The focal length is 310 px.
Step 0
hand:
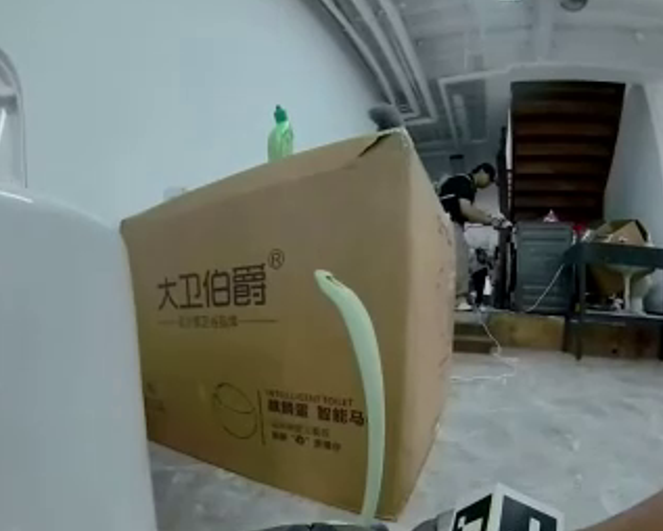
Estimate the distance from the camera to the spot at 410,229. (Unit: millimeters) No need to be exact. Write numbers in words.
Four hundred eighty-nine millimetres.
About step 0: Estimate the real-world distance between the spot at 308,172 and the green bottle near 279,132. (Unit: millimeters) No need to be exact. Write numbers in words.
Two hundred eighty-three millimetres.
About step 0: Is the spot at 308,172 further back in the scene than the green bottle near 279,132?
No.
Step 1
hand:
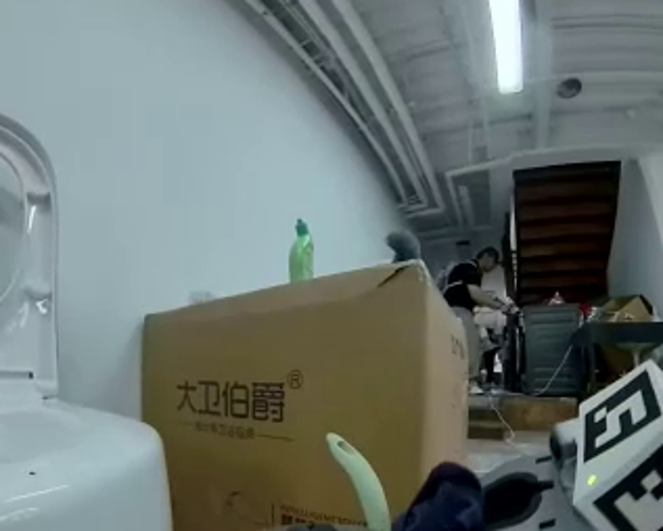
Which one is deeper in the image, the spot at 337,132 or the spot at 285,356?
The spot at 337,132.
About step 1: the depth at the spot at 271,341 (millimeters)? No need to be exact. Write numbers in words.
Five hundred seventy-nine millimetres.
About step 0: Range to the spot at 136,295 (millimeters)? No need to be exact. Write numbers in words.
Seven hundred sixty-nine millimetres.
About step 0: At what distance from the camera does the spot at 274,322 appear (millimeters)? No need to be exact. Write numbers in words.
Five hundred fifty-seven millimetres.
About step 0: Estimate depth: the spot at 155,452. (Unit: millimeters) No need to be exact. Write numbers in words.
Six hundred seventy-five millimetres.
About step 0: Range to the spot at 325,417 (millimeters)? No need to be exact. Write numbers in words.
Five hundred millimetres.
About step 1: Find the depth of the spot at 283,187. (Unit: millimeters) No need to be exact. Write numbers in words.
One thousand seven hundred nine millimetres.
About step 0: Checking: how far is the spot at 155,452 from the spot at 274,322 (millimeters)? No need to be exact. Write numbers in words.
Five hundred fifty-two millimetres.
